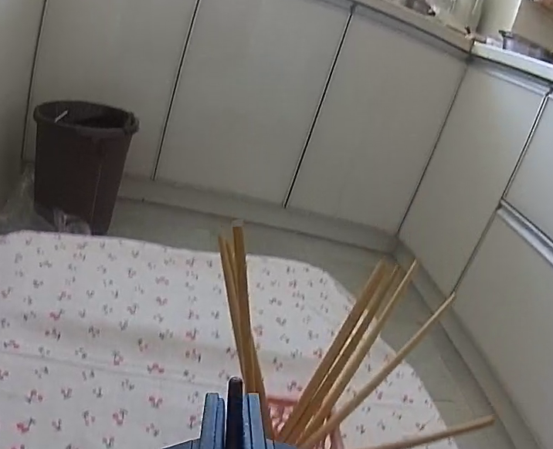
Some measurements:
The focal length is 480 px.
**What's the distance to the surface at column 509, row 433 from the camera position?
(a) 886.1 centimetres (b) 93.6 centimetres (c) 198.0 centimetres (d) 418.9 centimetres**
b

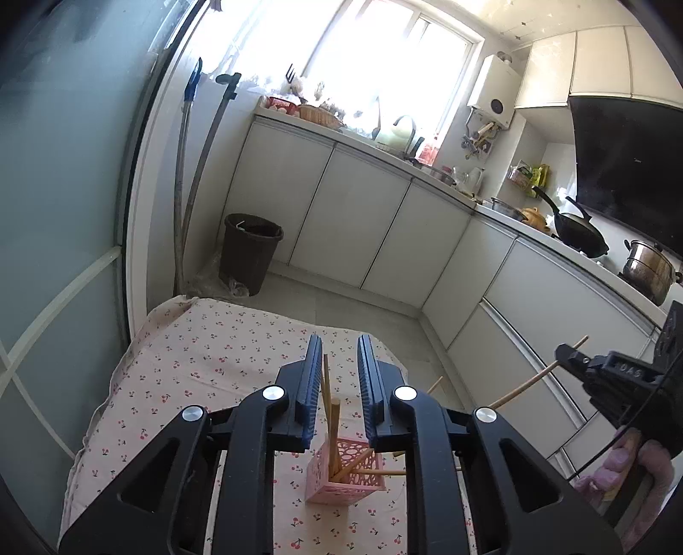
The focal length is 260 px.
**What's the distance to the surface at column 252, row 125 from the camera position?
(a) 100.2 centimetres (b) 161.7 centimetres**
a

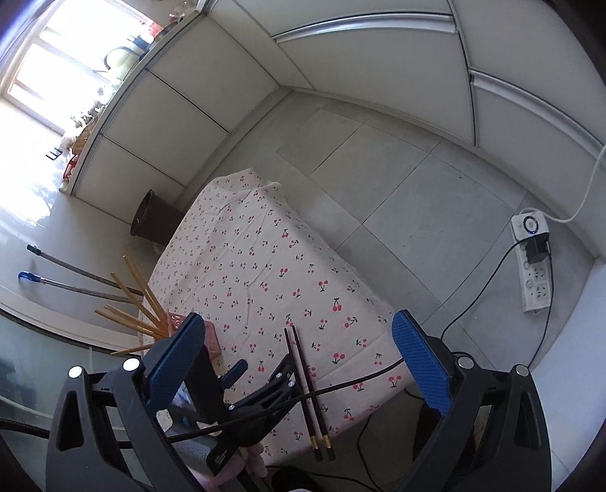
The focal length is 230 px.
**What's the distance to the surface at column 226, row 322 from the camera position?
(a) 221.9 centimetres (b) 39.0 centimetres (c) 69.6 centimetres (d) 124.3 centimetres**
b

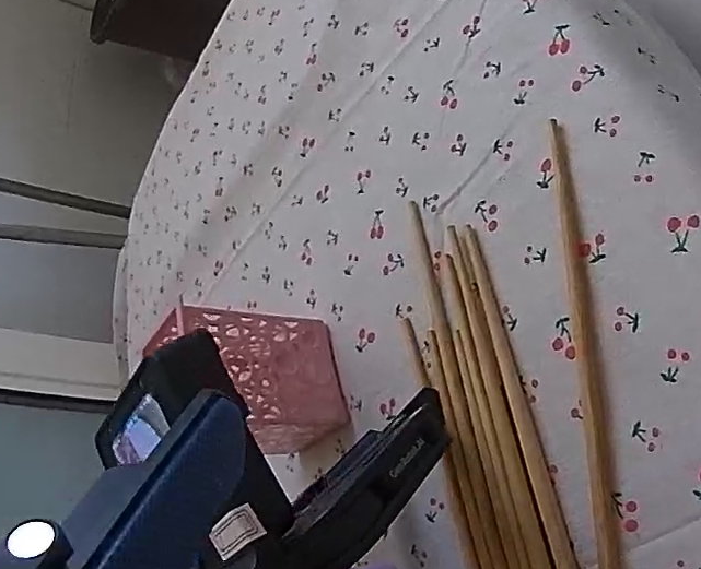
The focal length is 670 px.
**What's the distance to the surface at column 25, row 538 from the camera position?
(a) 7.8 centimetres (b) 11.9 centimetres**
a

